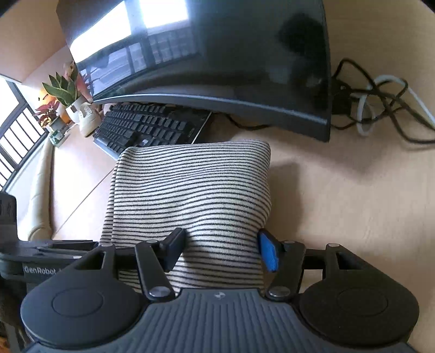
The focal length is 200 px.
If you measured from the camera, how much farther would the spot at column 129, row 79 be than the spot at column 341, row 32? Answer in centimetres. I'd say 7.5 cm.
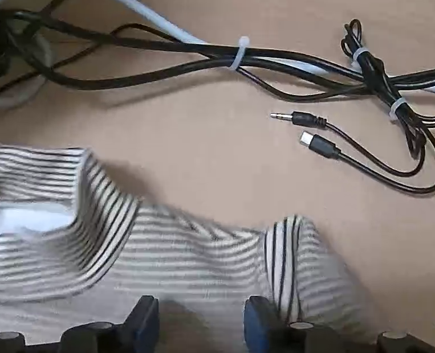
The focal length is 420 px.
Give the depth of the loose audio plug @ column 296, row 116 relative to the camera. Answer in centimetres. 27.6 cm from the camera.
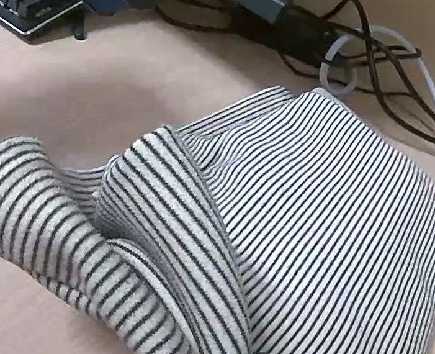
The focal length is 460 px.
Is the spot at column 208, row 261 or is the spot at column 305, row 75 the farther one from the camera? I think the spot at column 305, row 75.
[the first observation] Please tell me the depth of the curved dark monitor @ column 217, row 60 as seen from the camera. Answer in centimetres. Roughly 15.0 cm from the viewpoint.
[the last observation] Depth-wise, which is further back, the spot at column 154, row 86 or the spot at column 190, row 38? Looks like the spot at column 190, row 38.
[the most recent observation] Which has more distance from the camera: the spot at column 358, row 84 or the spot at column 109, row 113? The spot at column 358, row 84, it's more distant.
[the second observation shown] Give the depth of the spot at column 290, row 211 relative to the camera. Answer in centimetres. Depth: 23.2 cm.
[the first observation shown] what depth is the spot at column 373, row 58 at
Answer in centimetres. Close to 19.3 cm.
